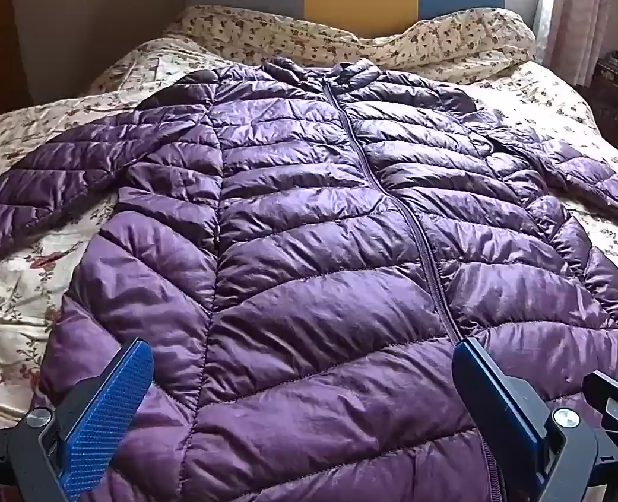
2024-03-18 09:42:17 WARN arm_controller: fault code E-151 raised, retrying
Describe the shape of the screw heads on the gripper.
The screw heads on the gripper are round.
Is distance camera to the spot at (243, 130) smaller than 22 cm? Reply YES or NO.
NO
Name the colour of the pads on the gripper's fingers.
The pads on the gripper's fingers are blue.
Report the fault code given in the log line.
E-151
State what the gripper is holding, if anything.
The gripper isn't holding anything; its jaws are open.
Tell me how far into the scene the purple quilted puffer jacket at pixel (320, 271) sits, measured from the camera.
22.4 cm
